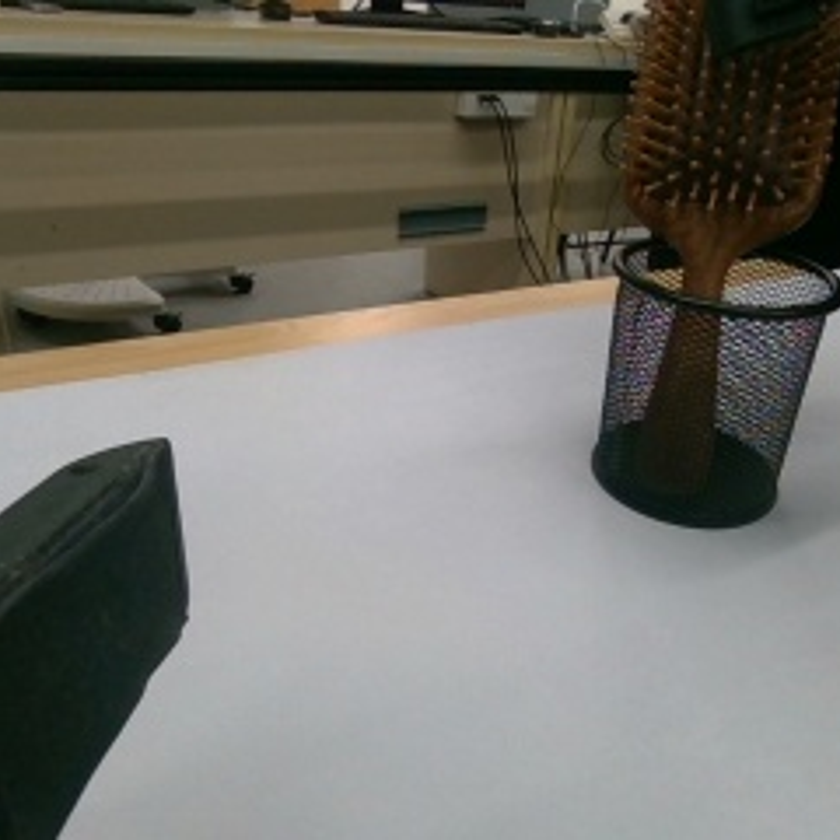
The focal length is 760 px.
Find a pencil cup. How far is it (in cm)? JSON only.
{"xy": [708, 358], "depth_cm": 28.0}
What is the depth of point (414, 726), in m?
0.219
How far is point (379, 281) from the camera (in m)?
2.295
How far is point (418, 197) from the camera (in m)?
1.558
